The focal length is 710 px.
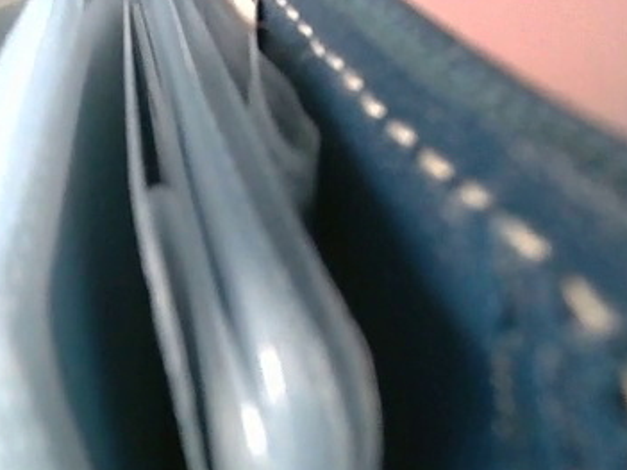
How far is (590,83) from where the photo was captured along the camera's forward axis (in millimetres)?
770

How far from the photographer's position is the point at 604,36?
756 millimetres

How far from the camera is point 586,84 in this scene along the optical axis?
0.769 meters

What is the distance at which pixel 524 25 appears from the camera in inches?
28.35
